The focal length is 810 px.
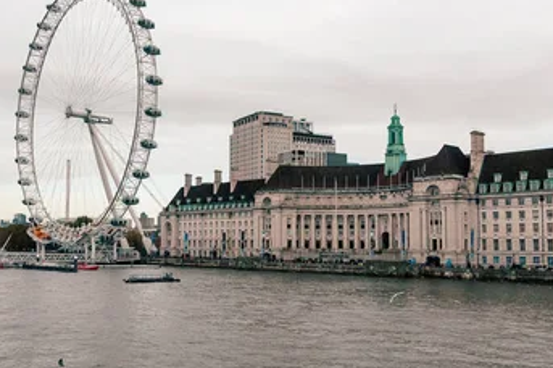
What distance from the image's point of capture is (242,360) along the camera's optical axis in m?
41.2

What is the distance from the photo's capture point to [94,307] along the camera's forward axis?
6951 centimetres

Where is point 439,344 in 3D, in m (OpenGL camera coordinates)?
(9.04, -8.92, -46.33)

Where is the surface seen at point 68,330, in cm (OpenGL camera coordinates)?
(-1359, -953, -5304)

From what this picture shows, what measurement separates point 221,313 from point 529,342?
24.6m

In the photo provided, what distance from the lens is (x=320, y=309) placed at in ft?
219

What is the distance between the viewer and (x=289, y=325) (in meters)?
55.3

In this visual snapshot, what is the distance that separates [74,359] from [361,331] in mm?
18647

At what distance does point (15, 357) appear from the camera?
42.2 meters

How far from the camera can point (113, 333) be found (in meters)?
51.8

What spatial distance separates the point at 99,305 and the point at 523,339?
37532 mm

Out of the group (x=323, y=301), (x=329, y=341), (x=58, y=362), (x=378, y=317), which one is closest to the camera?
(x=58, y=362)

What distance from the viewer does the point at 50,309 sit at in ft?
220

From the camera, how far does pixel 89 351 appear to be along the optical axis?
44401mm

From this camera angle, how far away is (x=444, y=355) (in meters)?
42.7

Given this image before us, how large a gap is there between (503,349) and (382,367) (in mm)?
8898

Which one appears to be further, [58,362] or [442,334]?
[442,334]

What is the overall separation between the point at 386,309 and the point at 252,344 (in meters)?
22.6

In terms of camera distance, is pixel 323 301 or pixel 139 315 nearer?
pixel 139 315

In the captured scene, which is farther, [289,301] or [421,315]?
[289,301]

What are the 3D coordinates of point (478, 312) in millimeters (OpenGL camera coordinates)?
(15449, -9827, -63910)

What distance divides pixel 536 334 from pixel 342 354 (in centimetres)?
1445

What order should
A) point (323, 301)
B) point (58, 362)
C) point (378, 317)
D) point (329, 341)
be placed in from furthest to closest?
point (323, 301)
point (378, 317)
point (329, 341)
point (58, 362)
